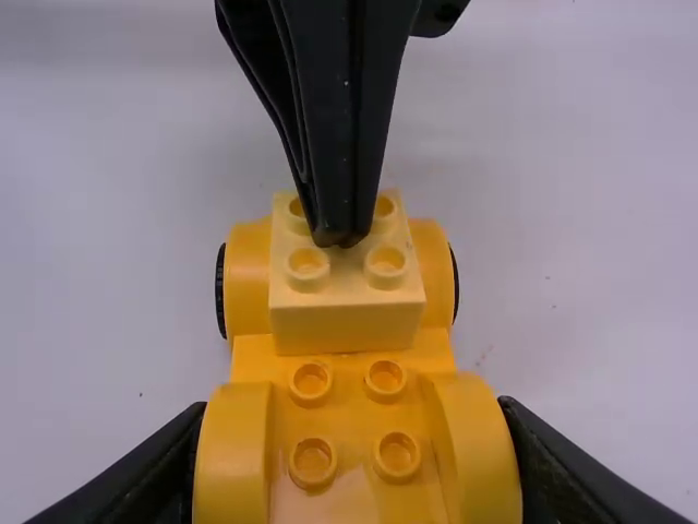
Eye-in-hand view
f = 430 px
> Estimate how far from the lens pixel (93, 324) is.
Depth: 12.4 cm.
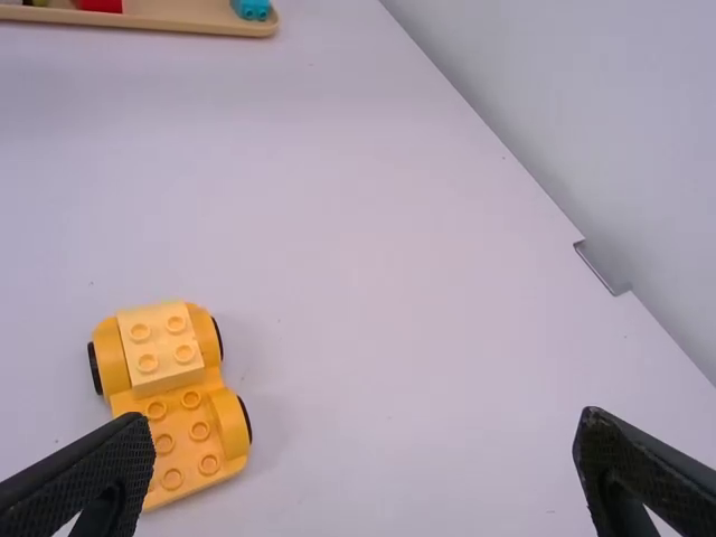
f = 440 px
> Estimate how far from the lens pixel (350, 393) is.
Depth: 26.6 cm.
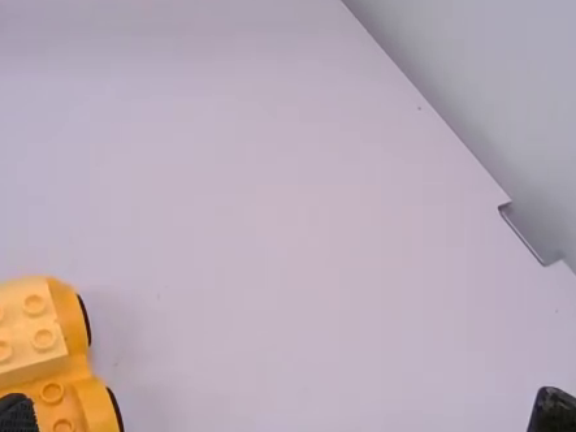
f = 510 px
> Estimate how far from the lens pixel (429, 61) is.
Depth: 54.2 cm.
